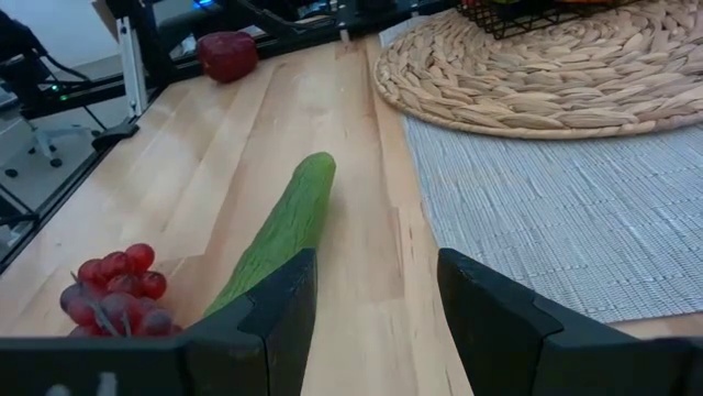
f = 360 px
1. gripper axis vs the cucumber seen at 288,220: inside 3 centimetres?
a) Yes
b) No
b
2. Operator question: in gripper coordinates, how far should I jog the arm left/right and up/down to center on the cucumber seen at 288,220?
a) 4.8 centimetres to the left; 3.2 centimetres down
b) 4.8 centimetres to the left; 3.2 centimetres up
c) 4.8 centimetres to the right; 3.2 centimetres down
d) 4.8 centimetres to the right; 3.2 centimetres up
a
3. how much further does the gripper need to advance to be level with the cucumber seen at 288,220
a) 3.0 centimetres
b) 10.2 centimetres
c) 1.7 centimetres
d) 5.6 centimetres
b
